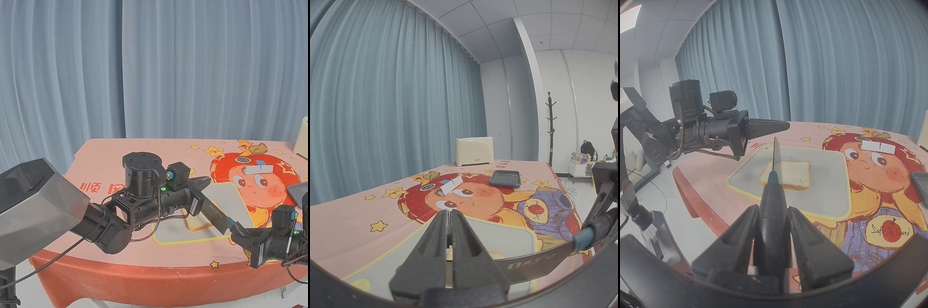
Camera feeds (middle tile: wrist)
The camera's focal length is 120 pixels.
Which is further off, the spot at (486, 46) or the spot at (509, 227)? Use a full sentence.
Ranking the spot at (486, 46) and the spot at (509, 227) by depth, the farther comes out as the spot at (486, 46).
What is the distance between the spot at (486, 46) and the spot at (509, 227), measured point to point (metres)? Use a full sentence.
Going straight from the spot at (486, 46) to the spot at (509, 227) covers 3.07 m.
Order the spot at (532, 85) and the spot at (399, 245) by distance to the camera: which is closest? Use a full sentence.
Comparing how far the spot at (532, 85) and the spot at (399, 245) are from the camera, the nearer is the spot at (399, 245).
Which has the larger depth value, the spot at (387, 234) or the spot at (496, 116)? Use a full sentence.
Of the spot at (387, 234) and the spot at (496, 116), the one with the larger depth is the spot at (496, 116).
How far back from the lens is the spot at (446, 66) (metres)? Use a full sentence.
The distance from the camera to the spot at (446, 66) is 1.50 m.
